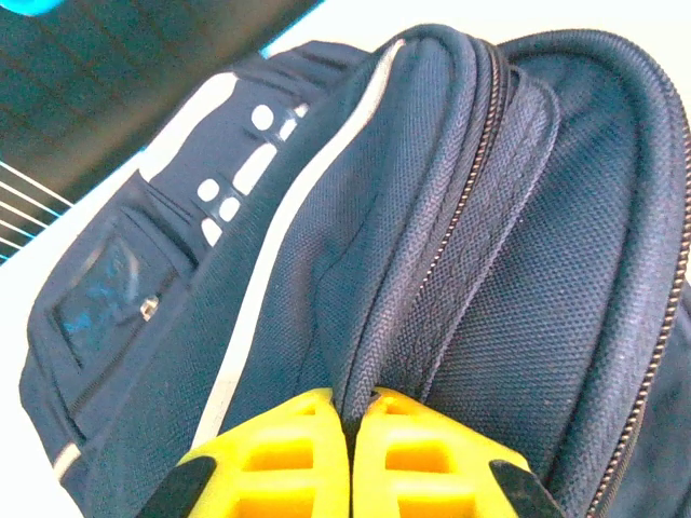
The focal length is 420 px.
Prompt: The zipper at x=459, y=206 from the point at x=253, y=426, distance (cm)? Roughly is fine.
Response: approx. 6 cm

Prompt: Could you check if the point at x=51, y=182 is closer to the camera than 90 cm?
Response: yes

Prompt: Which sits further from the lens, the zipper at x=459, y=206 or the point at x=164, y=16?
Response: the point at x=164, y=16

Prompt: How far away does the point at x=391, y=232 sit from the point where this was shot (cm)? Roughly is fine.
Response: approx. 9 cm

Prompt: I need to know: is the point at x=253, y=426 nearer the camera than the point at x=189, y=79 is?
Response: yes

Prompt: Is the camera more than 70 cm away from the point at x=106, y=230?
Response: no

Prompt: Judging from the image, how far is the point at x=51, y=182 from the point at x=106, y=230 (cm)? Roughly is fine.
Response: approx. 19 cm

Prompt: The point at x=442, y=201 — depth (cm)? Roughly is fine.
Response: approx. 9 cm

